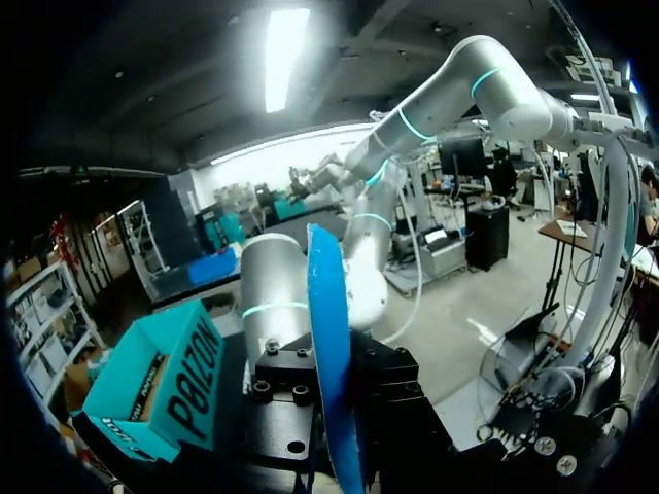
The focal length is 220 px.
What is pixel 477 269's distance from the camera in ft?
5.817

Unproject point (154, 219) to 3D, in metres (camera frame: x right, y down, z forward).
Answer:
(-1.498, -0.278, 1.327)

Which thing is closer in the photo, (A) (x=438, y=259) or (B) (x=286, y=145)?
(A) (x=438, y=259)

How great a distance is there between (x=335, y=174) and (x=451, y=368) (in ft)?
4.300

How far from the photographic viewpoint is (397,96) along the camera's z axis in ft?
13.358

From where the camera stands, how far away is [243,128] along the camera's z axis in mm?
3976

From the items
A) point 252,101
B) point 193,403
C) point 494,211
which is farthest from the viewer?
point 252,101

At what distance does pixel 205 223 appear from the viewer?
5.195 ft

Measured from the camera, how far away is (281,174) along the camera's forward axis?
464.6 centimetres

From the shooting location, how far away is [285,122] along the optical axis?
13.704 feet

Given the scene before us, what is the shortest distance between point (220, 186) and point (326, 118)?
2.890 m

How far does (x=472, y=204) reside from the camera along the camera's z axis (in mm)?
1835

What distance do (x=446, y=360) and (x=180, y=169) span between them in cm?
586.2

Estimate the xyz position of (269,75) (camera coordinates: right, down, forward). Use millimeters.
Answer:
(-840, -2243, 1971)

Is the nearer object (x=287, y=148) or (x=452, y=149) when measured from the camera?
(x=452, y=149)

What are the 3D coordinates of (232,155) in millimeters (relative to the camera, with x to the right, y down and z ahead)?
(-2380, -2238, 4246)

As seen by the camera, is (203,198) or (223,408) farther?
(203,198)

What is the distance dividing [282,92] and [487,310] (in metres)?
3.683

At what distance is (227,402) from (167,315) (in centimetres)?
31.6

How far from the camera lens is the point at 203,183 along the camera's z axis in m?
4.257

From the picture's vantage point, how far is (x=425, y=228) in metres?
1.939

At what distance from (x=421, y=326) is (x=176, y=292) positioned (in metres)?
1.726

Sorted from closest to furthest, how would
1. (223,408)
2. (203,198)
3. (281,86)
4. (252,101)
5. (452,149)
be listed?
(223,408) → (452,149) → (281,86) → (252,101) → (203,198)
